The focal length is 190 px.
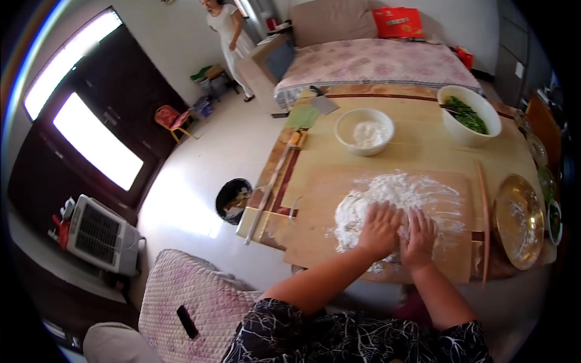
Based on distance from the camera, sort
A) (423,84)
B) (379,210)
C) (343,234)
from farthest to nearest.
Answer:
(423,84), (343,234), (379,210)

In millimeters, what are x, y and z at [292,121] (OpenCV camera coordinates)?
(12, -280, 864)

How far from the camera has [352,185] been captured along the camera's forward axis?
54.6 centimetres

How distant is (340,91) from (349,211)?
2.251 feet

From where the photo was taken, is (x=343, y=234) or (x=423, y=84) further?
(x=423, y=84)

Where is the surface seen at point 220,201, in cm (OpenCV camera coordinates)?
(-42.6, 13.7, 107.9)

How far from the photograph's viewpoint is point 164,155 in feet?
7.36

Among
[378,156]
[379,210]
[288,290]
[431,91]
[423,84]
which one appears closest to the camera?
[288,290]

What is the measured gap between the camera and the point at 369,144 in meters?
0.59

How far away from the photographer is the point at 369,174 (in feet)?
1.82

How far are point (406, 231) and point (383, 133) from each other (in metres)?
0.38

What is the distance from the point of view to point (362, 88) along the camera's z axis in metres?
0.82

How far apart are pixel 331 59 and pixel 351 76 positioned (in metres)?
0.33

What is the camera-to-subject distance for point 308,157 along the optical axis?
2.315ft

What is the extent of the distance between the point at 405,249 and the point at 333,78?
3.863ft

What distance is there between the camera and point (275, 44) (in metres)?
1.33

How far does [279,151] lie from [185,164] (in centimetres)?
161.0

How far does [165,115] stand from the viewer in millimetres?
2015

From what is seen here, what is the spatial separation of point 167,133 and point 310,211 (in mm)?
2567

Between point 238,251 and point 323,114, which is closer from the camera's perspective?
point 323,114

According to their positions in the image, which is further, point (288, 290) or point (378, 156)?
point (378, 156)

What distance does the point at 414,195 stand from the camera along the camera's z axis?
0.46 meters

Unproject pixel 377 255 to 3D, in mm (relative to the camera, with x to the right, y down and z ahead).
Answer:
(183, 158, 332)
